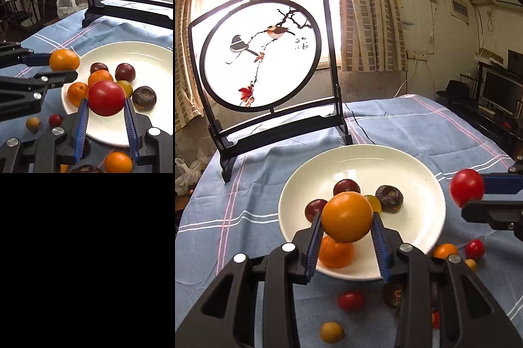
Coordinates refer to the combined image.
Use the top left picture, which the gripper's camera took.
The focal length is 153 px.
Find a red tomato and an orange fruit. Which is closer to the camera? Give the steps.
Red tomato: pixel (106, 98), depth ≈ 11.1 cm
Orange fruit: pixel (64, 60), depth ≈ 18.2 cm
Compare the depths: 11.1 < 18.2
Closer: red tomato
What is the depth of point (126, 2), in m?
0.690
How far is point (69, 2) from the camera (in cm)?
125.5
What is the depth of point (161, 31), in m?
0.476
